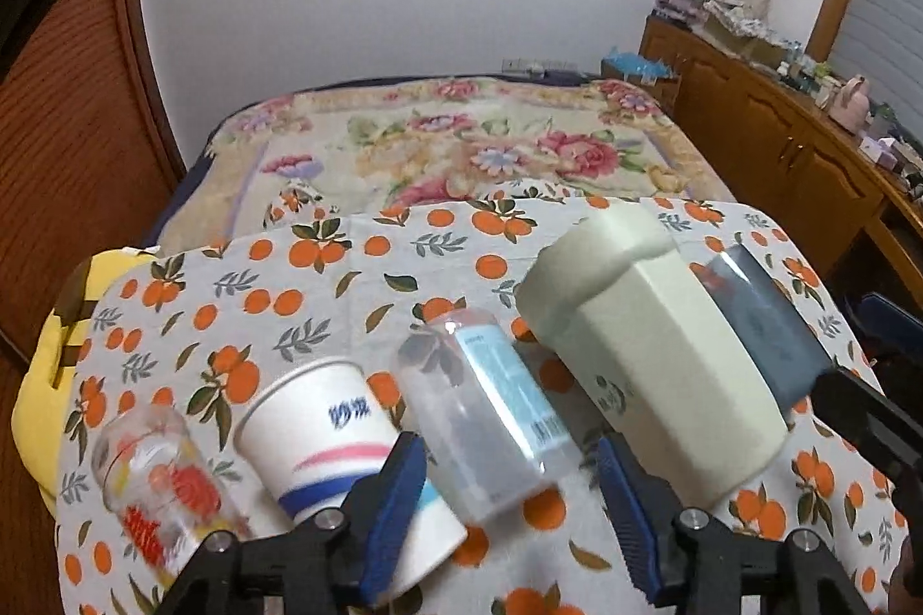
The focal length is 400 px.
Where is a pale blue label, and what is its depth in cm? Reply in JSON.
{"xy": [522, 404], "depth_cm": 15.1}
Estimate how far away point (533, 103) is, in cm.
99.8
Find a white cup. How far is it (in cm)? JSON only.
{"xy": [314, 430], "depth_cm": 12.4}
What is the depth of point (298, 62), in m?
1.32
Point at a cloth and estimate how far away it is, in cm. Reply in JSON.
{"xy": [360, 148], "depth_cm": 78.0}
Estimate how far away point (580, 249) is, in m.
0.16
